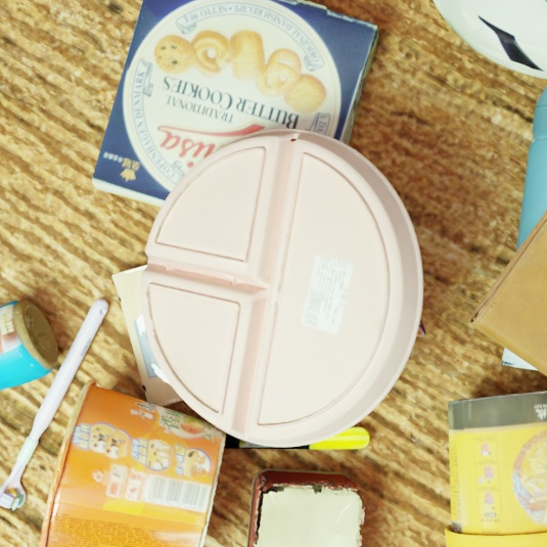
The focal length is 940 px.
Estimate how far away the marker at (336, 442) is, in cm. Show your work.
Edge pixels: (226, 438), (370, 438)
Physical size parallel to the image plane ≈ 11.8 cm
Apparent size = 370 - 226 = 144 px
Distance from the camera = focal length × physical size / apparent size = 940 × 11.8 / 144 = 77.0 cm
